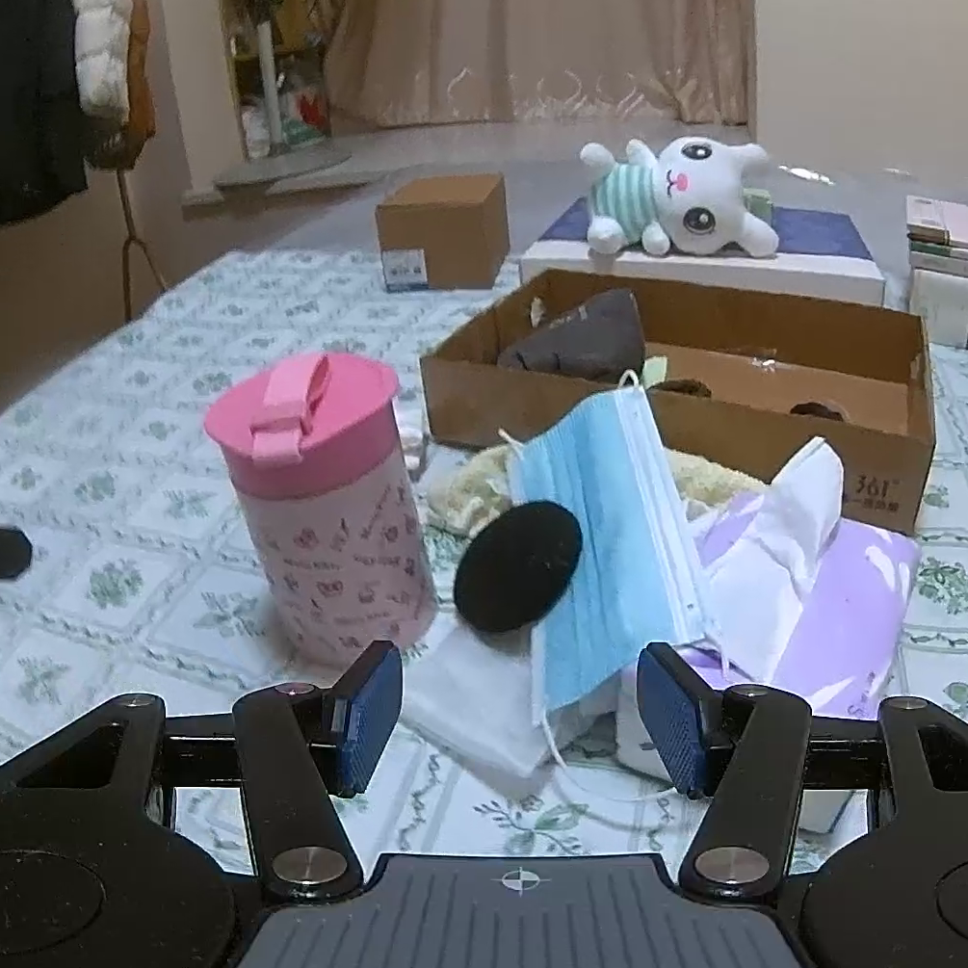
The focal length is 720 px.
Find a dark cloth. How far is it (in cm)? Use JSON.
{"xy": [578, 333], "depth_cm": 54.6}
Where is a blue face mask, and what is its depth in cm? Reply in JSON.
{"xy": [607, 532], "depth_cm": 31.7}
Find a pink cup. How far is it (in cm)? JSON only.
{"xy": [327, 509], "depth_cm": 30.7}
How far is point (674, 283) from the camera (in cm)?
59.1
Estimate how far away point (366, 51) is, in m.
2.074
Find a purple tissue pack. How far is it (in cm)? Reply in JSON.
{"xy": [828, 589], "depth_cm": 27.1}
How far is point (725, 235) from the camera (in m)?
0.638
